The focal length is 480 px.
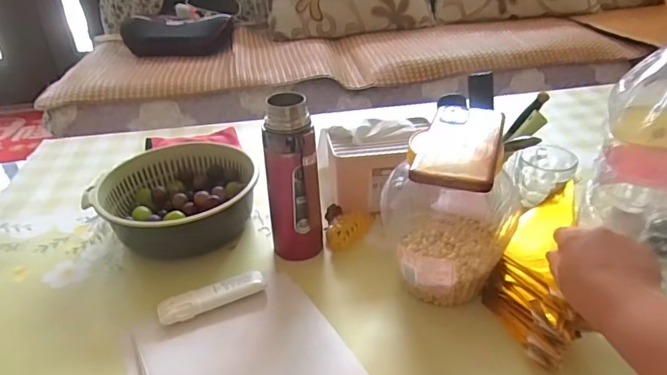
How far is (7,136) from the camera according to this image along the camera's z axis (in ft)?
8.00

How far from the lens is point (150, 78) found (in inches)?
59.12

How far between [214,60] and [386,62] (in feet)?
1.89

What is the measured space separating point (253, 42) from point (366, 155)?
4.149 ft

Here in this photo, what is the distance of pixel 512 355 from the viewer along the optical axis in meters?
0.50

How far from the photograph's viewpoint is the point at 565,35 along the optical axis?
168.6 centimetres

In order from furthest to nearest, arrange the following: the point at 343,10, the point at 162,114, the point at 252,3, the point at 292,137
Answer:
the point at 252,3
the point at 343,10
the point at 162,114
the point at 292,137

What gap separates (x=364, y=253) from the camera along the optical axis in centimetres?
65.8

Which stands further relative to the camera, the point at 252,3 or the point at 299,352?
the point at 252,3

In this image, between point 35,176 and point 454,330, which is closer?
point 454,330

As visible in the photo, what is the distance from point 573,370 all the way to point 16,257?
72.2cm

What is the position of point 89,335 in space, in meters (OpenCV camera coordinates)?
(-0.282, 0.171, 0.558)

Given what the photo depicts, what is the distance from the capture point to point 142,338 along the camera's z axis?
532mm

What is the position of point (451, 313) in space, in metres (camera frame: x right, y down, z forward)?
(0.136, 0.146, 0.557)

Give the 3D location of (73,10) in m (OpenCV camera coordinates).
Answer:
(-1.344, -0.916, 2.497)

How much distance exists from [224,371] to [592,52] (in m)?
1.59

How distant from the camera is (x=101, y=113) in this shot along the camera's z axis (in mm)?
1418

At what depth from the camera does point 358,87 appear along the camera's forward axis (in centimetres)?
149.3

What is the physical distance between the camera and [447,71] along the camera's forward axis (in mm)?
1534

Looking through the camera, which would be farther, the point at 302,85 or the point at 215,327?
the point at 302,85

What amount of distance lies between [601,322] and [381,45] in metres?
1.50

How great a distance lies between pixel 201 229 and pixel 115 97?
946 mm

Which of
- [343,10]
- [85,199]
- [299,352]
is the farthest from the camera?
[343,10]
